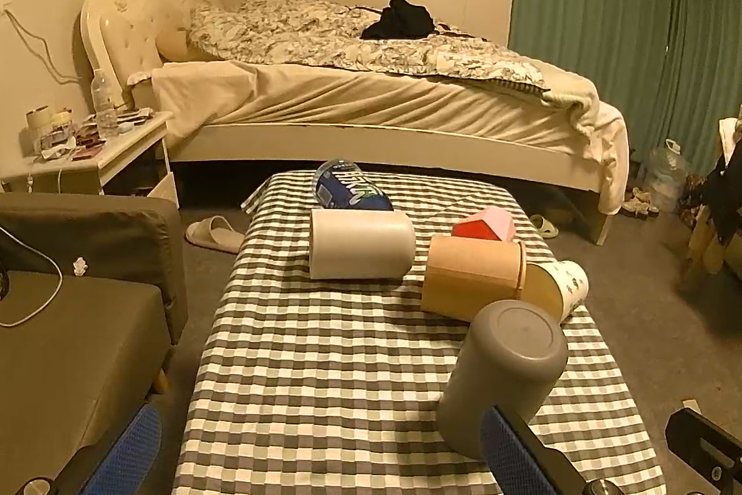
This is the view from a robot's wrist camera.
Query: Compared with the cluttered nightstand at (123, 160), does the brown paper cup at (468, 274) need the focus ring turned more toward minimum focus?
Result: yes
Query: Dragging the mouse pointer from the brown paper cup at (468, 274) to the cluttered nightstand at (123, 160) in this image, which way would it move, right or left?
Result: left
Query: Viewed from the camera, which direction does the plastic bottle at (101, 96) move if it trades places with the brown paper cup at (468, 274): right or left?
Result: right
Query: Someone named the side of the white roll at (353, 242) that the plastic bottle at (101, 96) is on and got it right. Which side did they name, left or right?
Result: left
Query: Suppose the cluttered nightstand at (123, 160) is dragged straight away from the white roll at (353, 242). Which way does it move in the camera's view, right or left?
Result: left
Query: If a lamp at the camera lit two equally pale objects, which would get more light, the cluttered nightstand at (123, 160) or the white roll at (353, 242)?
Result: the white roll
